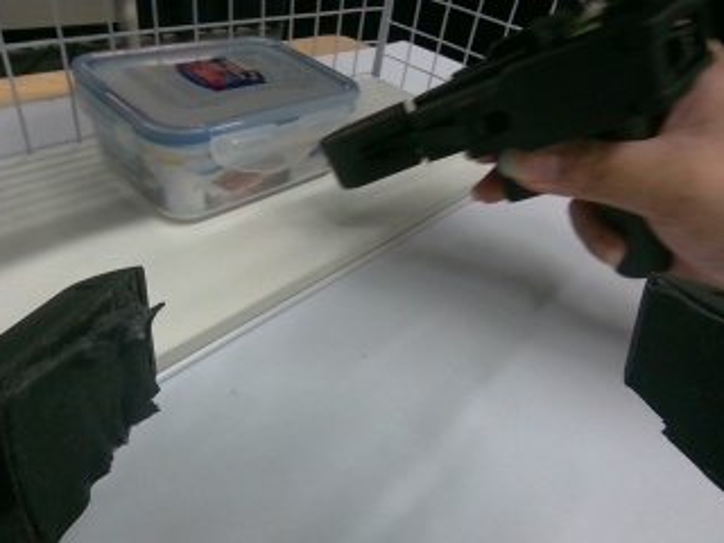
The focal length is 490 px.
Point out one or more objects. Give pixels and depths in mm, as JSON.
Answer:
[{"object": "lidded container", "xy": [209, 116], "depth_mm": 204}]

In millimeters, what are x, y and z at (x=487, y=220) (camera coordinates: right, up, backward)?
(78, 32, -311)

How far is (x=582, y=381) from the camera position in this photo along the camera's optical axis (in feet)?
0.729

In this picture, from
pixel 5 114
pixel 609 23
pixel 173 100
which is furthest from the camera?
pixel 5 114

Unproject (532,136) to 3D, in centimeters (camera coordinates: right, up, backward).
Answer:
(5.9, 4.6, -17.1)

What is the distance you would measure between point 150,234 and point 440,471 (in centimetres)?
15.9

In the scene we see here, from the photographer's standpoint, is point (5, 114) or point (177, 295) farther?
point (5, 114)

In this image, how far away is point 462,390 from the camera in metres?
0.205

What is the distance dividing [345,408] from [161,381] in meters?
0.069

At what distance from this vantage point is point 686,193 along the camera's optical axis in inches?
6.69

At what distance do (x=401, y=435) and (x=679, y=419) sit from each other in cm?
11.3

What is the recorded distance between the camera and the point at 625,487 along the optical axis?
185 millimetres

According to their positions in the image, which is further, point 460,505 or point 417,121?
point 417,121

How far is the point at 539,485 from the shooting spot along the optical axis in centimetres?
17.8

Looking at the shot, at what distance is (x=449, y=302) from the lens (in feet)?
0.805

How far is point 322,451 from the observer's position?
172 mm

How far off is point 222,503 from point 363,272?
13.0 cm

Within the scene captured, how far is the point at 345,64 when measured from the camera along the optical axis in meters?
0.463
